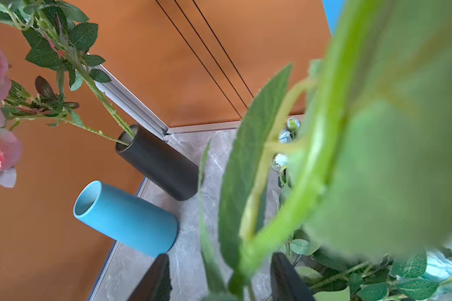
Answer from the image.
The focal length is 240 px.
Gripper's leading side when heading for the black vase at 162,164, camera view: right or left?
left

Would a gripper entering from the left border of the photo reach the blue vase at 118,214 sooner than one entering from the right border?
yes

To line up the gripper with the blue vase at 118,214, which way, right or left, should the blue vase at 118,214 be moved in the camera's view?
right

